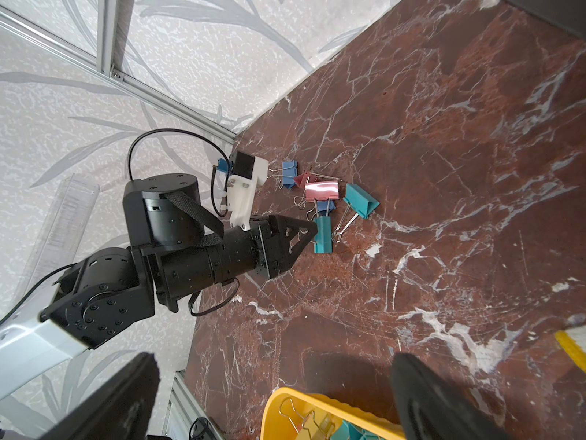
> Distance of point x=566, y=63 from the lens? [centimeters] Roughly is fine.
23 centimeters
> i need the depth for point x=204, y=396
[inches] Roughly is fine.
22 inches
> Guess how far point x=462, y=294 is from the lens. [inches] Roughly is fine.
10 inches
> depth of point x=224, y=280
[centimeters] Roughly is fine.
28 centimeters
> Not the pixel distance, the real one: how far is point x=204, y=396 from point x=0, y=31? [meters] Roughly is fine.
0.92 meters
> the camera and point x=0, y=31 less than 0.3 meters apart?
No
